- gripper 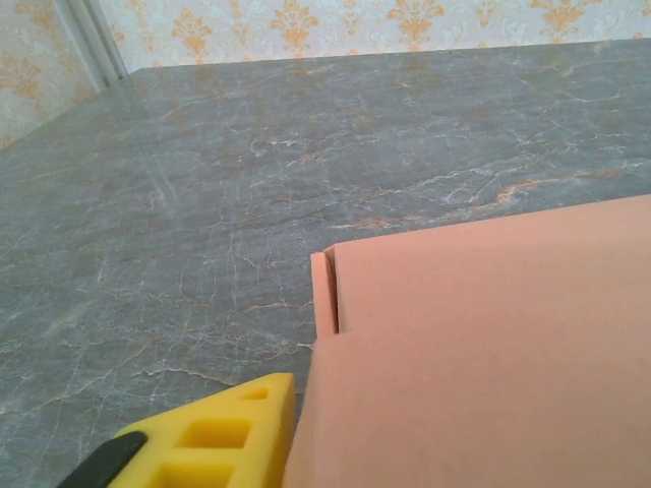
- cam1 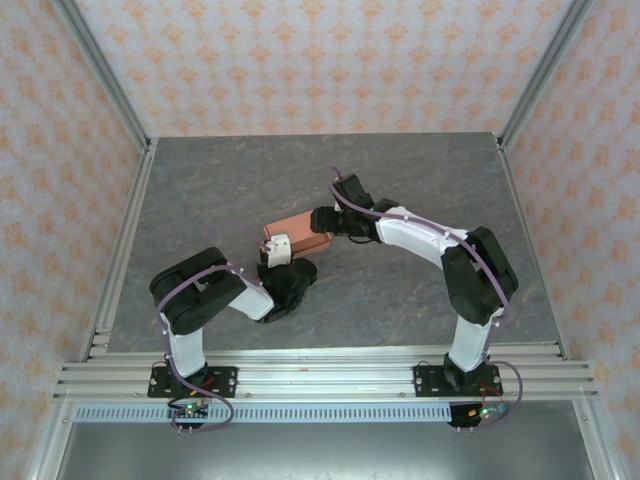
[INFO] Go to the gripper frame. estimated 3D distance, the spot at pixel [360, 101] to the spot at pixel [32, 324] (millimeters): 291
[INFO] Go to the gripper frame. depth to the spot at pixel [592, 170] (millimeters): 233
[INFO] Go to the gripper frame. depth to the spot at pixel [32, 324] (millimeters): 199
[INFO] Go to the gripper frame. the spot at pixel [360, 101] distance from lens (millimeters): 355
